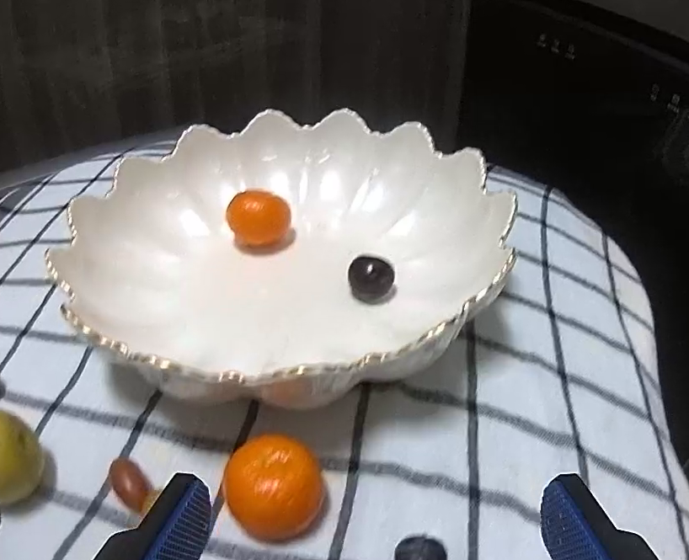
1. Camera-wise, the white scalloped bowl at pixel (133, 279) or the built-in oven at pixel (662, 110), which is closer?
the white scalloped bowl
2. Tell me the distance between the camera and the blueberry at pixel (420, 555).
18.9 cm
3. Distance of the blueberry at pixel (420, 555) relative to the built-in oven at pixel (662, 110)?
47.3 cm
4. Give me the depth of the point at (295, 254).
36.7 cm
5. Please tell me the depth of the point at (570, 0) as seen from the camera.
50.5 cm
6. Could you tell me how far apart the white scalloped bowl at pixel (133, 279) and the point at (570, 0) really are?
54.9 cm
